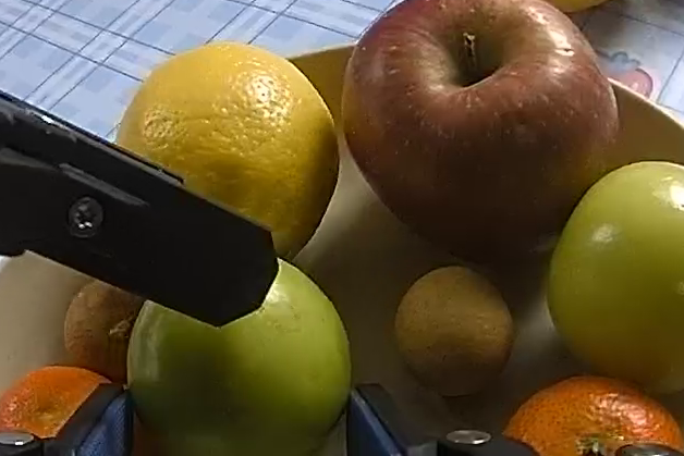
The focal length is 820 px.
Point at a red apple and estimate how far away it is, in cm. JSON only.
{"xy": [477, 105], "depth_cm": 15.9}
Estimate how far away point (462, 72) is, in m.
0.169
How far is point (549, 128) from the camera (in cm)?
15.5
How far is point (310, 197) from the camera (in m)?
0.190
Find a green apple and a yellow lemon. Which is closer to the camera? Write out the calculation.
Green apple: at (652, 275), depth: about 13.6 cm
Yellow lemon: at (229, 119), depth: about 18.4 cm
Depths: 13.6 < 18.4
Closer to the camera: green apple
